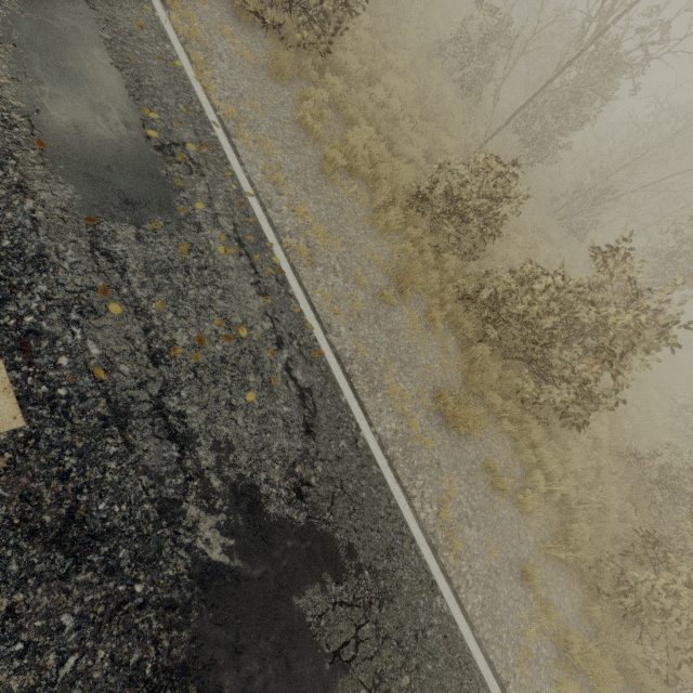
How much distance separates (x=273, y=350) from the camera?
16.1ft

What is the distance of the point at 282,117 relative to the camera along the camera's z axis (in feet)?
24.0

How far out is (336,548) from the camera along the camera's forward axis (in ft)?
14.2

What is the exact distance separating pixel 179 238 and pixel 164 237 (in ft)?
0.62

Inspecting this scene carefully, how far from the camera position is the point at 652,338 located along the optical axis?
668 cm

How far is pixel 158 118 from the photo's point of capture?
17.4 feet

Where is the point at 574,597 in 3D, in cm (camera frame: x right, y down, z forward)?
(443, 487, 673)

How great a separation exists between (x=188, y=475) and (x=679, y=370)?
21.0m

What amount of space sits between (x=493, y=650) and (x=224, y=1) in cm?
1349

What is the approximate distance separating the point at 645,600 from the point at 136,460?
8.94 m

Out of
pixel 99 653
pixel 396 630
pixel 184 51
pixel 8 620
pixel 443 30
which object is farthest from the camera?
pixel 443 30

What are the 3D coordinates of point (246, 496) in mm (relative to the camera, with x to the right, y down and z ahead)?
(-1147, 1718, 3969)

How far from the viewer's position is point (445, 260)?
8.62m

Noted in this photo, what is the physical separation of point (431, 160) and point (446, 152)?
3.84 feet

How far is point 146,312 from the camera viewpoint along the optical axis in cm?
411

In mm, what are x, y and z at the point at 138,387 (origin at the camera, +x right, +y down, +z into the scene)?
(-2270, 442, 3773)

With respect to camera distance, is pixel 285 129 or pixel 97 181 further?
pixel 285 129

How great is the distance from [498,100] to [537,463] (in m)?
9.65

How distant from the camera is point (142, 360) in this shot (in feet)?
12.8

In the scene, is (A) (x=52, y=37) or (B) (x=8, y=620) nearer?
(B) (x=8, y=620)

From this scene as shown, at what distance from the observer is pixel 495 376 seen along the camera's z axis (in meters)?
6.80

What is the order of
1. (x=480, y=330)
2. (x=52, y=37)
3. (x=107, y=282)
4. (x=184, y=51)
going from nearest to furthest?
(x=107, y=282), (x=52, y=37), (x=184, y=51), (x=480, y=330)

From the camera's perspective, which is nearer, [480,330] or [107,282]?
[107,282]
